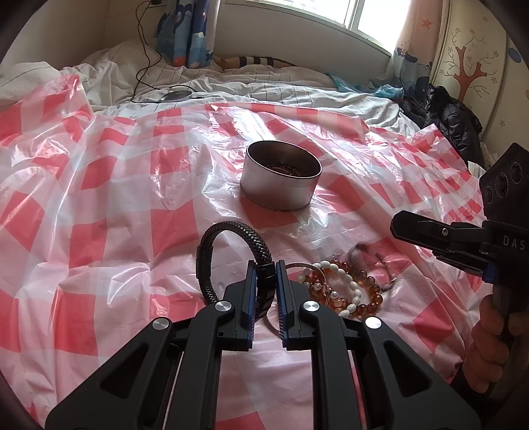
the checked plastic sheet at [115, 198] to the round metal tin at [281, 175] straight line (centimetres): 19.5
